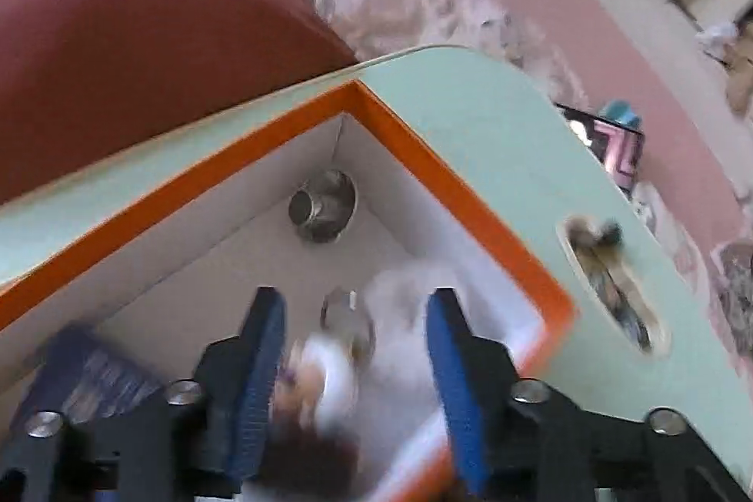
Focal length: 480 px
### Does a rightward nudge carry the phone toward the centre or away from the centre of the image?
Away from the centre.

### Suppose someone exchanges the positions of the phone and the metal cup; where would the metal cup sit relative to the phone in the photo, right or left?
Right.

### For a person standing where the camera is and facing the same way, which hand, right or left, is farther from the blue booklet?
Right.

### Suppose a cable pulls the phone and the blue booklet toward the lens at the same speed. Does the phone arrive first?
No.

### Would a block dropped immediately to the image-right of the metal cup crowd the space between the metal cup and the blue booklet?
No.

